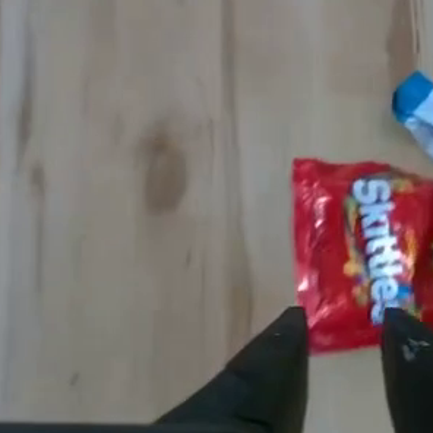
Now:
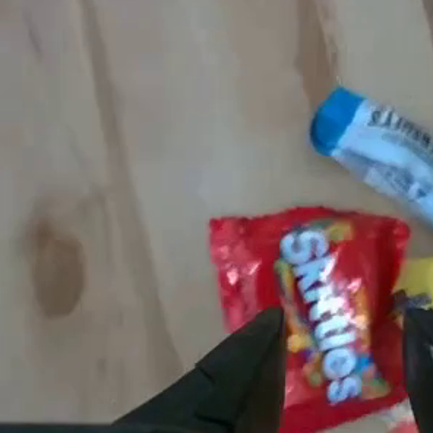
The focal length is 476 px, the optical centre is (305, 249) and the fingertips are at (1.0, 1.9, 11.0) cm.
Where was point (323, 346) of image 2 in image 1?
[373, 274]
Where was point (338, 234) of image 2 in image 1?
[400, 186]
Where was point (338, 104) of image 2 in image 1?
[416, 85]
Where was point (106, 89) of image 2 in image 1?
[229, 38]
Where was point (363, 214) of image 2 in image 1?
[422, 176]
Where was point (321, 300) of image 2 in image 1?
[377, 237]
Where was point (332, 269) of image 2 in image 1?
[391, 214]
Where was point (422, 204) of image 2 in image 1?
out of view
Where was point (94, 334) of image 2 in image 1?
[185, 233]
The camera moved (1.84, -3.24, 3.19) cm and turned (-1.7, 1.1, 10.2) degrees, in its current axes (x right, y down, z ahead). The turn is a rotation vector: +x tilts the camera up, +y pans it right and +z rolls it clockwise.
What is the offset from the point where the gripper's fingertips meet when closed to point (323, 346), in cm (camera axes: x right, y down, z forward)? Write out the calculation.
Same point in image 1: (373, 274)
Lens distortion: small
With the camera's turn undone = (373, 274) rotated by (1.7, -1.1, -10.2) degrees = (366, 248)
Parallax in y = 248 - 346 = -98 px
Pixels from centre = 248 - 249 = -1 px
Depth = (focal length × move down - pixels from centre × move ahead) / parallax = (476 × (-3.24) - (-1) × 3.19) / (-98) = (-1542.24 - (-3.19)) / (-98) = -1539.05 / (-98) = 15.7 cm
Right of the camera = (x - centre x) × depth / focal length = (323 - 305) × 15.7 / 476 = 0.6 cm
Down from the camera = (y - centre y) × depth / focal length = (346 - 249) × 15.7 / 476 = 3.2 cm
Offset = (right, down, depth) - fingertips = (0.6, 3.2, 15.7) - (1.0, 1.9, 11.0) = (-0.4, 1.3, 4.7) cm
Is that point where the fingertips would close? no
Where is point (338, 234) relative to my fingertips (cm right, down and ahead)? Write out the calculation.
Same point in image 1: (400, 186)
Lens distortion: small
With the camera's turn undone = (400, 186) rotated by (1.7, -1.1, -10.2) degrees = (377, 157)
Parallax in y = 157 - 234 = -77 px
Pixels from centre = 157 - 249 = -92 px
Depth = (focal length × move down - pixels from centre × move ahead) / parallax = (476 × (-3.24) - (-92) × 3.19) / (-77) = (-1542.24 - (-293.48)) / (-77) = -1248.76 / (-77) = 16.2 cm
Right of the camera = (x - centre x) × depth / focal length = (338 - 305) × 16.2 / 476 = 1.1 cm
Down from the camera = (y - centre y) × depth / focal length = (234 - 249) × 16.2 / 476 = -0.5 cm
Offset = (right, down, depth) - fingertips = (1.1, -0.5, 16.2) - (1.0, 1.9, 11.0) = (0.1, -2.4, 5.2) cm
Is that point where the fingertips would close? no
